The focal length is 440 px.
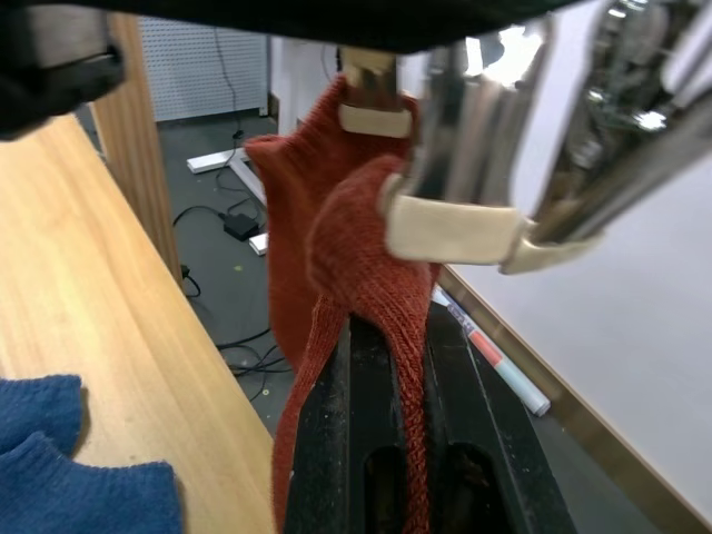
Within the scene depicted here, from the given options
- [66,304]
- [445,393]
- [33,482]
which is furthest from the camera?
[66,304]

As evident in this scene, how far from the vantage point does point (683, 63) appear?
65 mm

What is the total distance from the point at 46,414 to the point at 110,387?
3.1 centimetres

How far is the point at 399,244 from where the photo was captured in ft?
0.234

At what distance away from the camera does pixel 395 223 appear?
0.070 meters

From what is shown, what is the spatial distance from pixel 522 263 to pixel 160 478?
0.657ft

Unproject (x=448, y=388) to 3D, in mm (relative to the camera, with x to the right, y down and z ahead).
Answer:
(13, 18, 64)

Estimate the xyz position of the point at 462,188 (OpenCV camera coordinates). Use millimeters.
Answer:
(16, -12, 68)

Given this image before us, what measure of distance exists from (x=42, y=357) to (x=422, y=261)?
0.259 meters

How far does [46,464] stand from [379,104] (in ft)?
0.708

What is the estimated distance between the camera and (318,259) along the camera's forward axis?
8.5 cm

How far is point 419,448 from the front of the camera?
0.064 metres

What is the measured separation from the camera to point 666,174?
0.242ft

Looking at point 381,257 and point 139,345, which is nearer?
point 381,257

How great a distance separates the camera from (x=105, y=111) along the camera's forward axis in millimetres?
355

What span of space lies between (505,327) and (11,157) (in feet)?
3.322

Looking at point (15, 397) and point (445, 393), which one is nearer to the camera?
point (445, 393)

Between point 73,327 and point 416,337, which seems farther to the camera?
point 73,327

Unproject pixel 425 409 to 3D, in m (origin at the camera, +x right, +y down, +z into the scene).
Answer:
(0.010, 0.022, 0.065)

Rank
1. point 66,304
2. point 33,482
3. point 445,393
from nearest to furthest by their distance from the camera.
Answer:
point 445,393, point 33,482, point 66,304

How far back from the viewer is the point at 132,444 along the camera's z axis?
0.216 m

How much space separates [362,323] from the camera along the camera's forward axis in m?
0.075

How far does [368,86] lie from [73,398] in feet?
0.712
